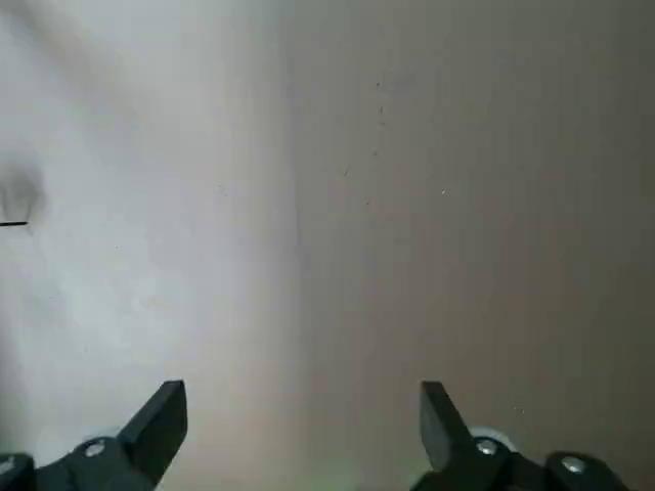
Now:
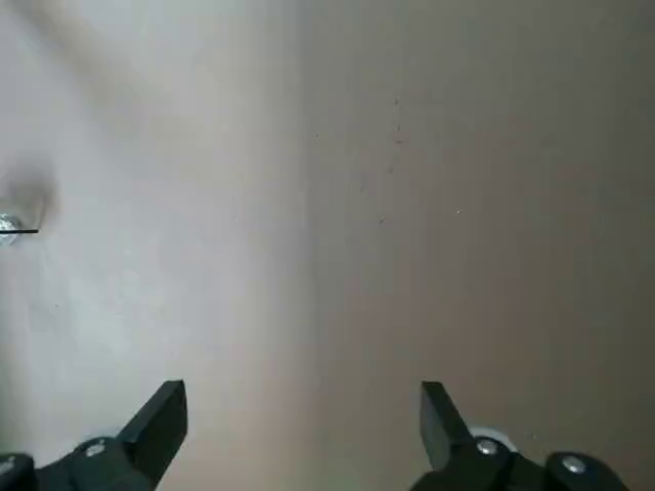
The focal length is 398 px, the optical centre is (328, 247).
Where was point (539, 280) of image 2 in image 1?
[528, 259]
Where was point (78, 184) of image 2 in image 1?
[66, 180]
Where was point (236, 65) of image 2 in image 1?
[218, 54]
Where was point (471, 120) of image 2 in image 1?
[454, 100]
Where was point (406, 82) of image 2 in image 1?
[388, 65]
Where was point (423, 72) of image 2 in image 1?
[404, 54]
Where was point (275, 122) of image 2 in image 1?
[259, 110]
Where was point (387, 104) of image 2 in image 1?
[370, 88]
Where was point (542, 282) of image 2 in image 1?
[531, 261]
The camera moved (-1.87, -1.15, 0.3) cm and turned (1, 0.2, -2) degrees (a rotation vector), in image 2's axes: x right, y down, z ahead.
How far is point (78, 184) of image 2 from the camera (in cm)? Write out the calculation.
Match in image 1: (66, 180)
Lens distortion: small
Corrected for the turn = (66, 180) rotated by (-1, -0.2, 2) degrees = (67, 178)
Parallax in x = 67 - 78 = -11 px
Pixels from centre = 67 - 328 = -261 px
Depth = (focal length · move right - pixels from centre · move ahead) / parallax = (398 · (-1.87) - (-261) · 0.3) / (-11) = (-744.26 - (-78.3)) / (-11) = -665.96 / (-11) = 60.5 cm
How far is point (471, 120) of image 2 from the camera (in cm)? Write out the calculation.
Match in image 1: (454, 100)
Lens distortion: small
Corrected for the turn = (454, 100) rotated by (-1, -0.2, 2) degrees = (457, 112)
Parallax in x = 457 - 471 = -14 px
Pixels from centre = 457 - 328 = 129 px
Depth = (focal length · move right - pixels from centre · move ahead) / parallax = (398 · (-1.87) - 129 · 0.3) / (-14) = (-744.26 - 38.7) / (-14) = -782.96 / (-14) = 55.9 cm
